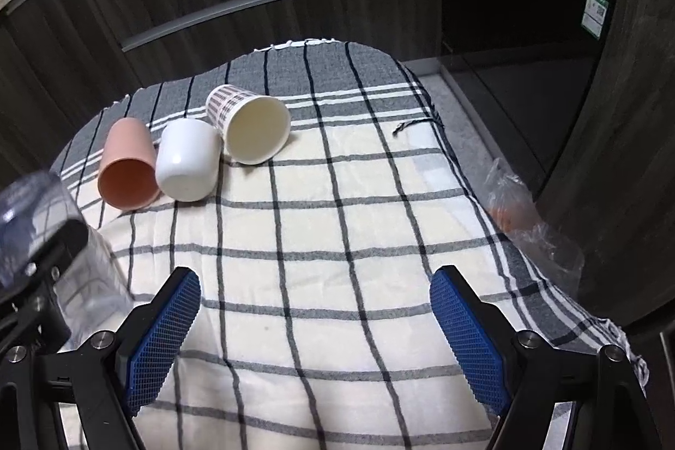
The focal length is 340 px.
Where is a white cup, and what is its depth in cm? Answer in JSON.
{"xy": [190, 148], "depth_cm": 31.0}
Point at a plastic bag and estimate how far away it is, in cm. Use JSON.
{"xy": [556, 257], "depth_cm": 45.6}
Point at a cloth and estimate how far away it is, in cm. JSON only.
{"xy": [317, 387], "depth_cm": 20.9}
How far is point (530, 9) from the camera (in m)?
0.471
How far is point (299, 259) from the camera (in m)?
0.279
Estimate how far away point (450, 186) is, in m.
0.293
